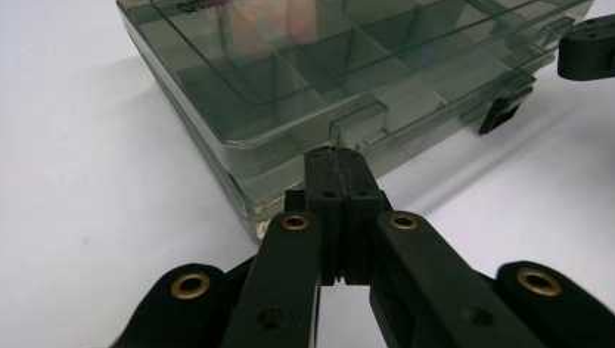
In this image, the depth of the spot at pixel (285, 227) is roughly 0.07 meters.
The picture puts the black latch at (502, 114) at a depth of 0.18 meters.
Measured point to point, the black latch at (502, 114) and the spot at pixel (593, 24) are 0.05 meters apart.
